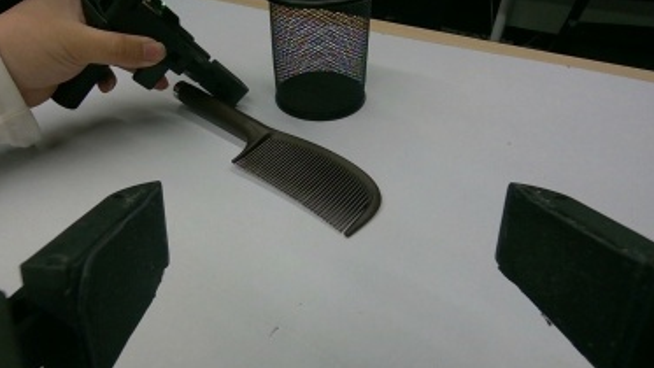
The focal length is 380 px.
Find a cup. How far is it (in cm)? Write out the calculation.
Position in the image: (325, 76)
Endpoints: (272, 45), (367, 45)
Apparent size = 367 - 272 = 95 px
Physical size ≈ 7.5 cm
Depth = focal length × physical size / apparent size = 380 × 7.5 / 95 = 30.0 cm
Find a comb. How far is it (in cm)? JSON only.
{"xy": [302, 169], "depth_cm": 27.0}
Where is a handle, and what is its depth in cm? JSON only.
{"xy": [214, 109], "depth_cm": 31.5}
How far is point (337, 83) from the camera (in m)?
0.307
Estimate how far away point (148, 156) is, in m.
0.296
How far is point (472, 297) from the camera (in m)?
0.195
